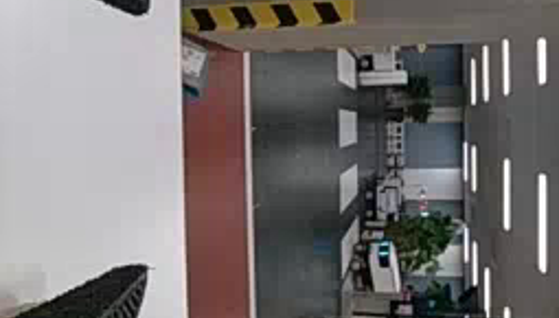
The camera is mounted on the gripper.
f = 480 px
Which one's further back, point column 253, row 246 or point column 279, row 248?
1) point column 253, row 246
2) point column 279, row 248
2) point column 279, row 248

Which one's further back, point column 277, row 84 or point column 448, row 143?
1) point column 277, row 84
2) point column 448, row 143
2) point column 448, row 143

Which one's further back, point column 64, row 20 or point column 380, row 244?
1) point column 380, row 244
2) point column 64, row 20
1) point column 380, row 244

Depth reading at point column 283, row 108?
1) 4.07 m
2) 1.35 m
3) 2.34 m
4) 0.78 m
1) 4.07 m

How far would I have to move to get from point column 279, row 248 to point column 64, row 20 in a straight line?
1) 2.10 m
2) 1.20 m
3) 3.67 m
3) 3.67 m

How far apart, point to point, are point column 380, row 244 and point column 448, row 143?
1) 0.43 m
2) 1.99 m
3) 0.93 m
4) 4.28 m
4) 4.28 m

